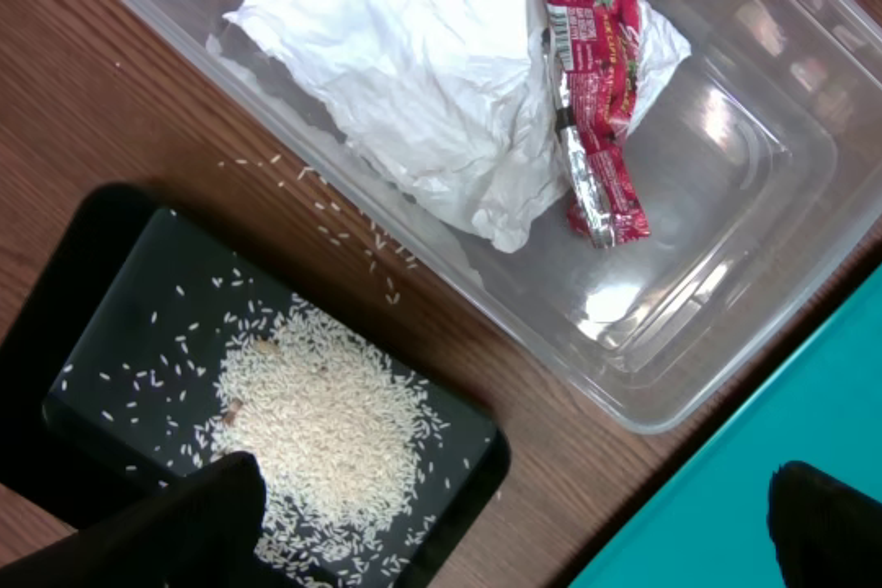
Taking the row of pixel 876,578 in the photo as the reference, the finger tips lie above it.
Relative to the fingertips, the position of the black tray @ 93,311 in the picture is higher.
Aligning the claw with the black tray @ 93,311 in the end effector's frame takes 26.0 centimeters to the left and 7.7 centimeters down.
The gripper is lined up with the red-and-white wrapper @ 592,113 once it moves 3.6 centimeters to the right and 3.8 centimeters up.
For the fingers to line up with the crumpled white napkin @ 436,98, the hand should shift 4.3 centimeters to the left.
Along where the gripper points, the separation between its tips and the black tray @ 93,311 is 21.3 centimeters.
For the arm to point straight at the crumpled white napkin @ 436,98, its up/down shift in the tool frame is 4.3 centimeters up.
